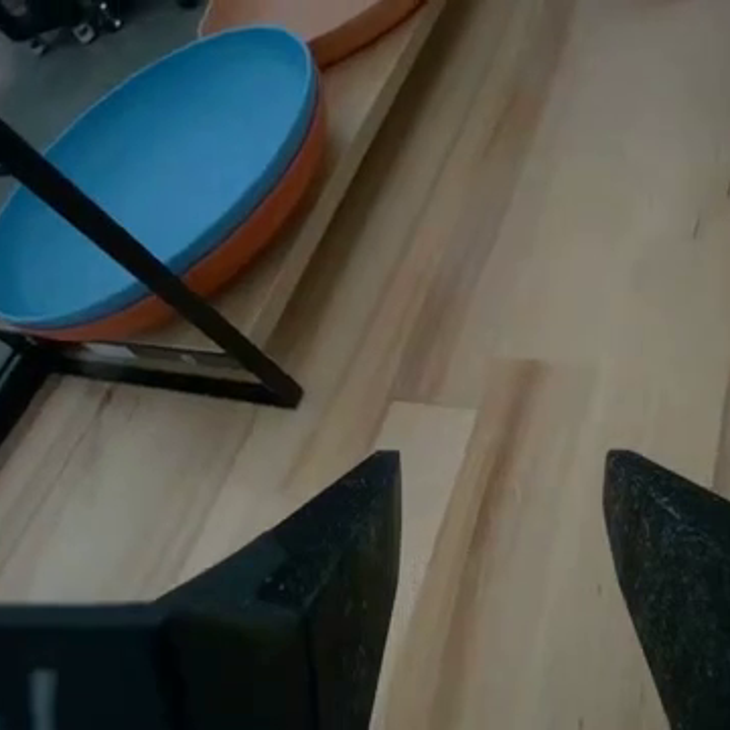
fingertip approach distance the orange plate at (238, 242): 18cm.
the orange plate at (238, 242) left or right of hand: Left.
